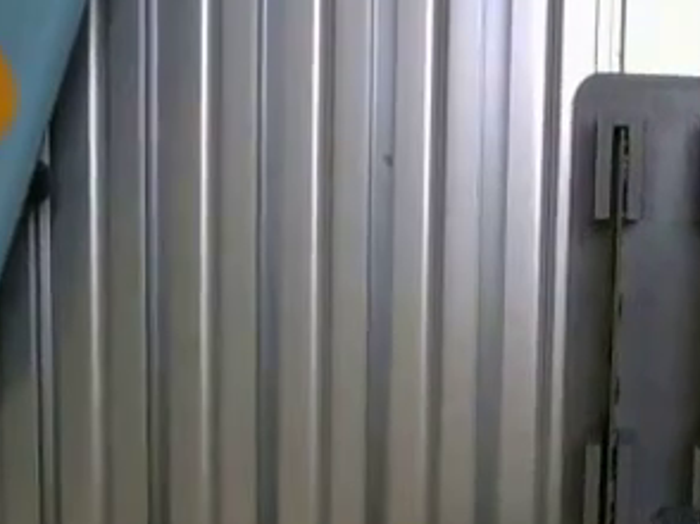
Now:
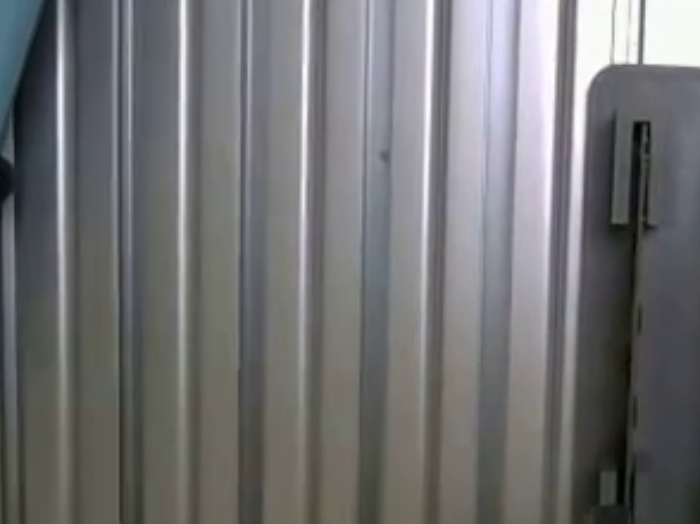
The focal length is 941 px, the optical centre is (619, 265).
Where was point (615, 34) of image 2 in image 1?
[598, 46]
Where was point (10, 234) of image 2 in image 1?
[47, 234]
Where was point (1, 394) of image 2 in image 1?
[38, 379]
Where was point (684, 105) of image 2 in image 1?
[660, 111]
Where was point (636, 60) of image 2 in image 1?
[618, 70]
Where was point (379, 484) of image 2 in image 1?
[385, 460]
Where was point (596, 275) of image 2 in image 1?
[582, 266]
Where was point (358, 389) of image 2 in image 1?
[365, 372]
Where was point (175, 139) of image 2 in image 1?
[196, 145]
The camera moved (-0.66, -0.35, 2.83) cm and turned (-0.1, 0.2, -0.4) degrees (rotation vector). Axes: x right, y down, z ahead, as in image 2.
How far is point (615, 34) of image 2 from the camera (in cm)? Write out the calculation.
Match in image 1: (598, 46)
Lens distortion: small
Corrected for the turn = (598, 46) rotated by (0.1, -0.2, 0.4) degrees = (596, 44)
Disparity in x = 596 - 615 = -19 px
Pixels from centre = 596 - 619 = -23 px
Depth = (focal length * move right - pixels from centre * move ahead) / disparity = (941 * (-0.66) - (-23) * 2.83) / (-19) = (-621.06 - (-65.09)) / (-19) = -555.97 / (-19) = 29.3 cm
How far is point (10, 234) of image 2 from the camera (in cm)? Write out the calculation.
Match in image 1: (47, 234)
Lens distortion: too large to triangulate
Depth ≈ 30.5 cm
